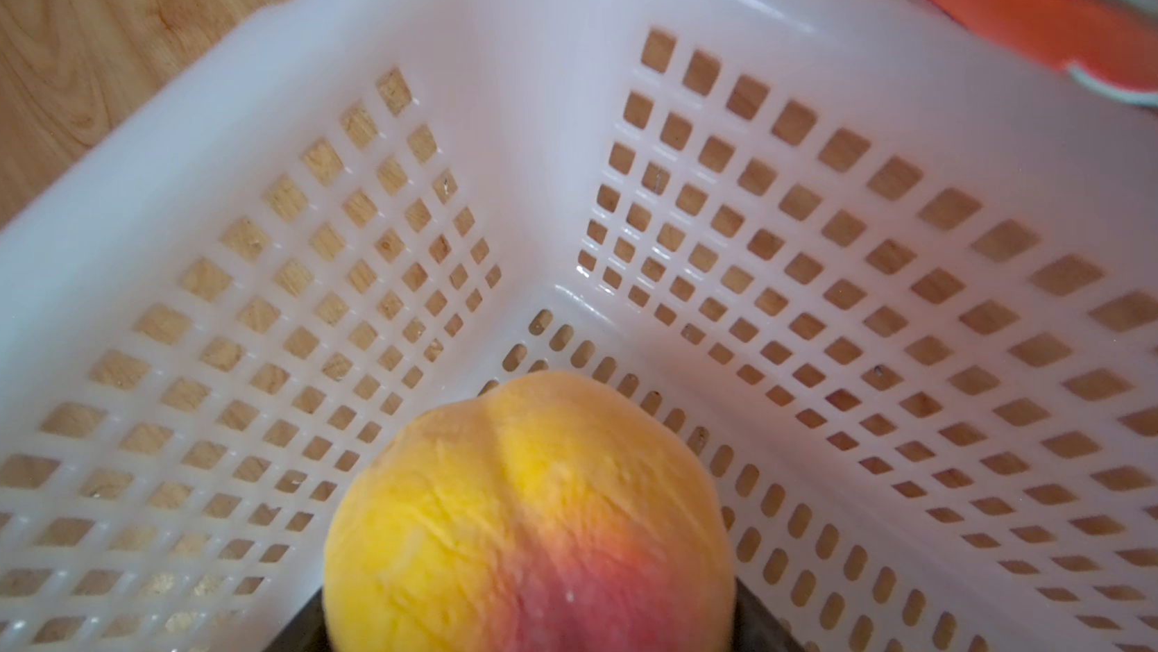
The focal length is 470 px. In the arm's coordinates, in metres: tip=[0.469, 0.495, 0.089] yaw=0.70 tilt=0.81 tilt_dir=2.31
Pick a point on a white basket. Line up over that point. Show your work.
White basket: pixel (649, 160)
Going straight down, the gripper lands at: (533, 602)
Gap right in the image: about 0.029 m
Gap up in the image: about 0.095 m
Image right, in the arm's axes = (cos(yaw), sin(yaw)) = (cos(0.70), sin(0.70)) = (0.765, 0.644)
Image up, in the arm's axes = (-sin(yaw), cos(yaw)) = (-0.644, 0.765)
Move = gap right * image right + gap up * image up = 0.029 * (0.765, 0.644) + 0.095 * (-0.644, 0.765) = (-0.039, 0.091) m
New position = tip + move = (0.469, 0.495) + (-0.039, 0.091) = (0.430, 0.586) m
Distance to move = sqrt((-0.039)^2 + 0.091^2) = 0.099 m
Lined up before the move (within 0.02 m)? 0.099 >= 0.02, so no
